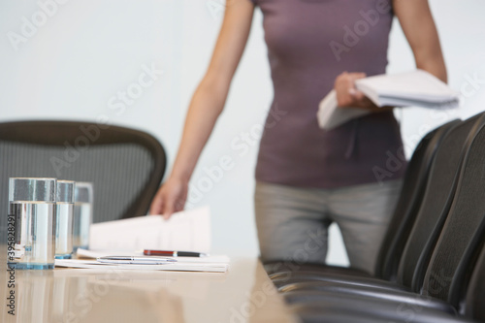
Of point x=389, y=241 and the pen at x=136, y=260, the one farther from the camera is point x=389, y=241.
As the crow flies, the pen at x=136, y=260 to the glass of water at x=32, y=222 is 0.20 m.
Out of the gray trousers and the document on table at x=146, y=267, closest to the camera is the document on table.
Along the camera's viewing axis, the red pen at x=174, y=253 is 1.85 m out.
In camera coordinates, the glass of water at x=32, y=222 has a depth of 1.59 m.
